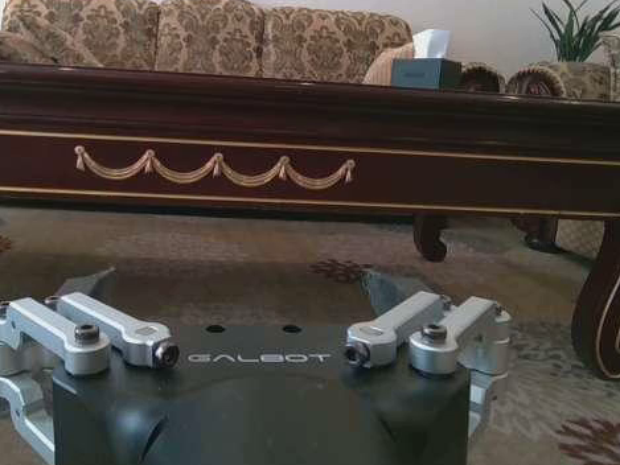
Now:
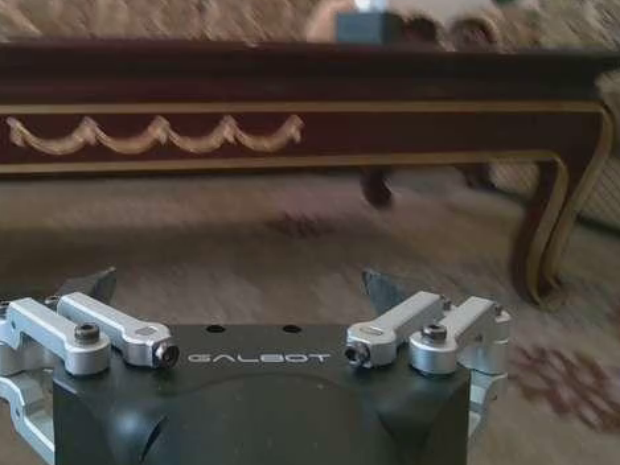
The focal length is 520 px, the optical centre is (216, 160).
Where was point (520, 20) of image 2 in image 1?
[586, 74]
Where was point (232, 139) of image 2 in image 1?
[284, 176]
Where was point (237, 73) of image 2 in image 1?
[292, 112]
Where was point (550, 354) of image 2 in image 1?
[617, 429]
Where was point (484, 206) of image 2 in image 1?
[545, 266]
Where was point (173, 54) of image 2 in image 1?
[231, 91]
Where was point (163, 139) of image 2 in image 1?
[216, 172]
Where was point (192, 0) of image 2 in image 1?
[250, 43]
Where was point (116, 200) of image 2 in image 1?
[165, 233]
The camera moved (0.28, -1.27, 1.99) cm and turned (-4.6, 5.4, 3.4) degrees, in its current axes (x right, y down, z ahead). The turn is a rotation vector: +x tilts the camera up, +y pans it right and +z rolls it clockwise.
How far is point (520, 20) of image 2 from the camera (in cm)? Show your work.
Match in image 1: (586, 74)
Lens distortion: small
Corrected for the turn = (586, 74) rotated by (4.6, -5.4, -3.4) degrees = (516, 17)
Parallax in x = 516 - 520 = -4 px, too small to triangulate
Depth ≈ 179.5 cm
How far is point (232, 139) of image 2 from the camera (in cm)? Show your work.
Match in image 1: (284, 176)
Lens distortion: small
Corrected for the turn = (284, 176) rotated by (4.6, -5.4, -3.4) degrees = (234, 132)
Parallax in y = 132 - 139 = -7 px, too small to triangulate
Depth ≈ 84.2 cm
